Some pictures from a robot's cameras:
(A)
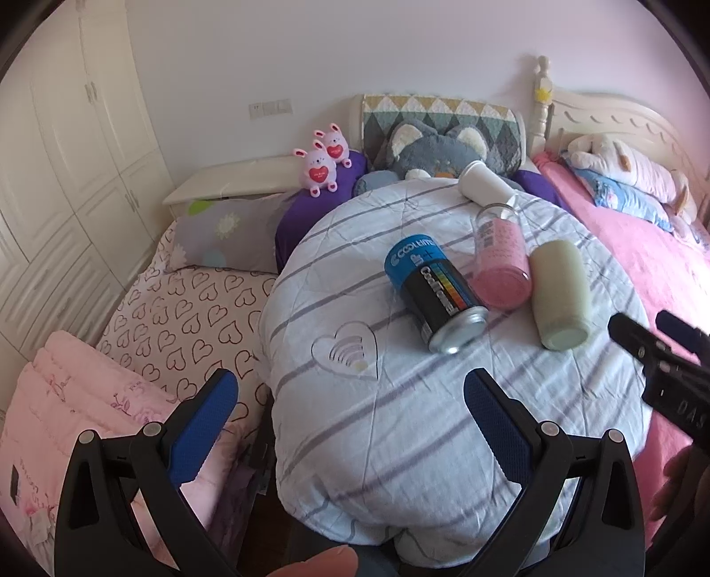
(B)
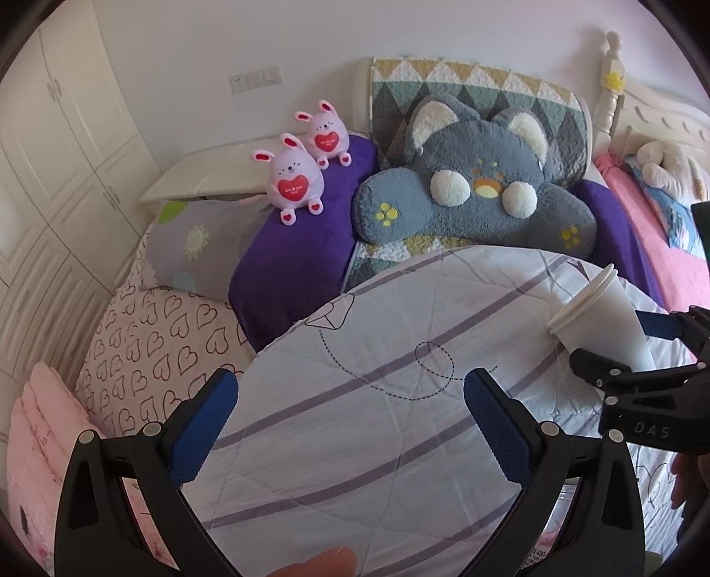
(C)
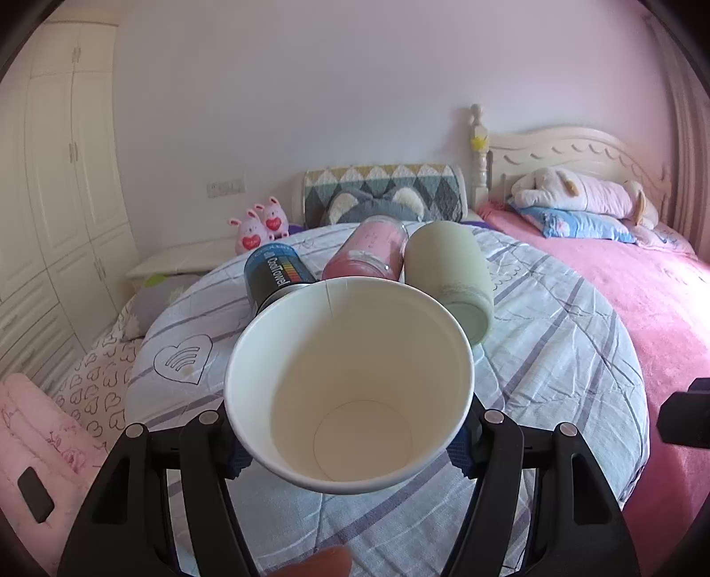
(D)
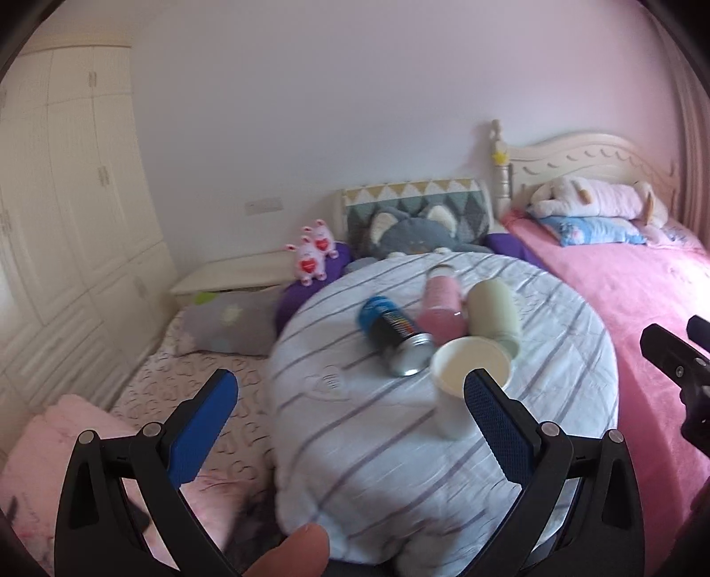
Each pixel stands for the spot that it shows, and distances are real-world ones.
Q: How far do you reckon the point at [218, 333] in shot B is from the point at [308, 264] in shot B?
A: 42 centimeters
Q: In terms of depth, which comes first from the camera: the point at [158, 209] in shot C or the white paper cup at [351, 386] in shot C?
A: the white paper cup at [351, 386] in shot C
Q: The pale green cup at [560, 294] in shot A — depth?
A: 21 centimeters
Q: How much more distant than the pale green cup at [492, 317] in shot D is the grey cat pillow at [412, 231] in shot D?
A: 76 centimeters
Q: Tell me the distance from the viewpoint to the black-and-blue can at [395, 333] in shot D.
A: 32 centimeters
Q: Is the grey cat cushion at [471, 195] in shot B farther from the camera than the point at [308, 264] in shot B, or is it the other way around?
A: the grey cat cushion at [471, 195] in shot B
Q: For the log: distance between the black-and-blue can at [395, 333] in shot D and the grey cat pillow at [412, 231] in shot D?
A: 82 centimeters
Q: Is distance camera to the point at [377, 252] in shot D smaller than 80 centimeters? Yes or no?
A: no
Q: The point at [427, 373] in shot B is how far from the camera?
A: 17 centimeters
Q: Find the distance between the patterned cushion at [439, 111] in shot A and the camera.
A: 87 centimeters
